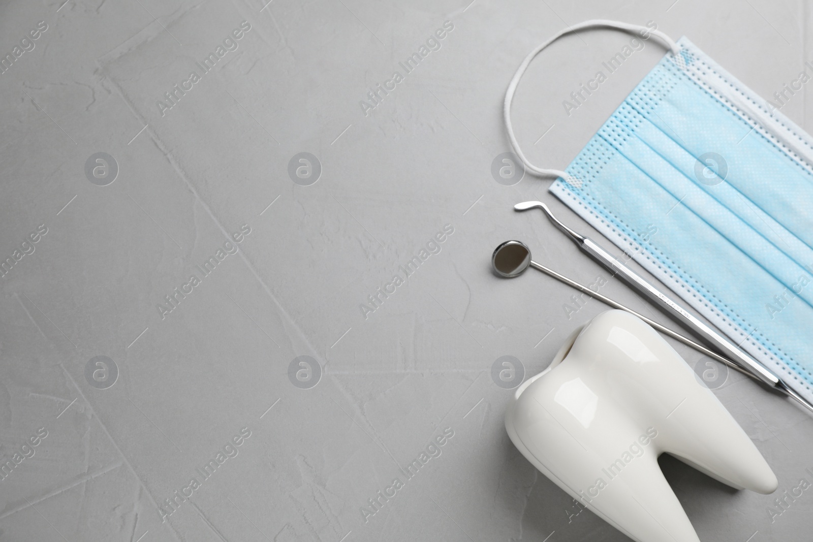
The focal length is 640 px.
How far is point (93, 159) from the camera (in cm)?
34.0
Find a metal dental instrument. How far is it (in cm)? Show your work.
Location: (520, 262)
Edge pixels: (496, 250), (757, 377)
Apparent span = sqrt((757 - 496)^2 + (377 - 250)^2) = 290 px
True span ≈ 14.2 cm
Depth = focal length * true span / apparent span = 640 * 14.2 / 290 = 31.3 cm
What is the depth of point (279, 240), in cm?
33.0
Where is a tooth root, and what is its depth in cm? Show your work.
Location: (716, 445)
Edge pixels: (675, 411), (772, 491)
Apparent span = sqrt((772 - 675)^2 + (491 - 411)^2) = 126 px
True span ≈ 5.2 cm
Depth = focal length * true span / apparent span = 640 * 5.2 / 126 = 26.4 cm
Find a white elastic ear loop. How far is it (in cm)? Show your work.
Location: (543, 46)
Edge pixels: (509, 139), (621, 22)
Apparent span = sqrt((621 - 509)^2 + (139 - 22)^2) = 162 px
True span ≈ 8.3 cm
Depth = focal length * true span / apparent span = 640 * 8.3 / 162 = 32.8 cm
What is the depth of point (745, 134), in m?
0.317
